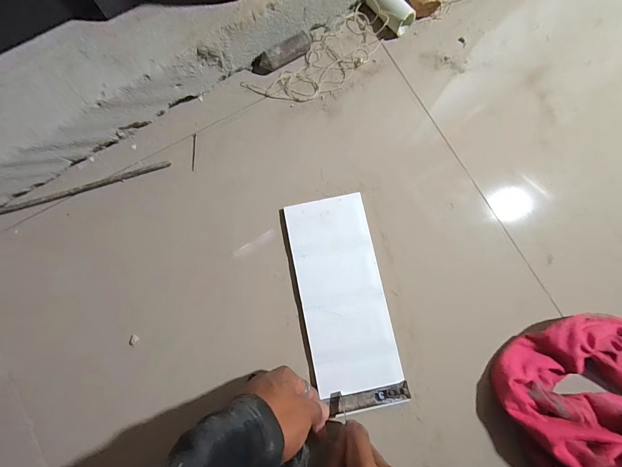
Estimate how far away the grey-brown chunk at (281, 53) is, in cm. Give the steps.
Edges: (252, 71), (312, 38)
Actual size ≈ 9.0 cm
Size in pixels = √((312 − 252)² + (71 − 38)²) = 68 px
Focal length ≈ 310 px
Depth = focal length × actual size / size in pixels = 310 × 9.0 / 68 = 41.0 cm
